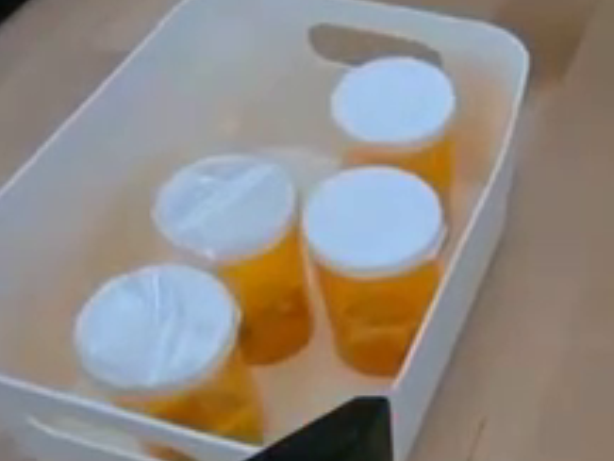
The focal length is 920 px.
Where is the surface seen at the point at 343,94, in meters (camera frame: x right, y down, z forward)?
(0.015, -0.049, 0.345)

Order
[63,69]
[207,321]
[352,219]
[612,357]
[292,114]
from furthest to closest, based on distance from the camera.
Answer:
[63,69]
[292,114]
[612,357]
[352,219]
[207,321]

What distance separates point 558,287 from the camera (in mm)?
361

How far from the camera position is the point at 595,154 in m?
0.41

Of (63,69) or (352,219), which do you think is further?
(63,69)

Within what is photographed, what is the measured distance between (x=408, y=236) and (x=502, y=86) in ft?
0.28

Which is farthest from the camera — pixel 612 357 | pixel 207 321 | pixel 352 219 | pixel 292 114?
pixel 292 114

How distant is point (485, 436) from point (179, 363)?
11.3 centimetres

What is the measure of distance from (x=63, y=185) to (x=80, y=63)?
0.19 meters

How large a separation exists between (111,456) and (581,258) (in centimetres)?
19.7

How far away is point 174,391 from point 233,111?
16.9 cm

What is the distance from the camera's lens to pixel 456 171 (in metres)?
0.37

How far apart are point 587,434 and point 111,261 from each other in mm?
180

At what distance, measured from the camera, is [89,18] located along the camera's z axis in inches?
21.05

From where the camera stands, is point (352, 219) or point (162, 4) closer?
point (352, 219)

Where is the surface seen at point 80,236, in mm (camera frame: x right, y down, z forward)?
(-73, 3, 340)

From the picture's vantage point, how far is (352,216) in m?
0.30

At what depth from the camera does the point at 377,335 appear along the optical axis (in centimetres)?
31.8

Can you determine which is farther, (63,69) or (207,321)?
(63,69)

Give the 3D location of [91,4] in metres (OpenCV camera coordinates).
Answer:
(-0.109, -0.120, 0.543)

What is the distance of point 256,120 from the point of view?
0.42 m

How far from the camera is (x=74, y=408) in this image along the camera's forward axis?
259 millimetres

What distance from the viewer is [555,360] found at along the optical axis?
13.20 inches
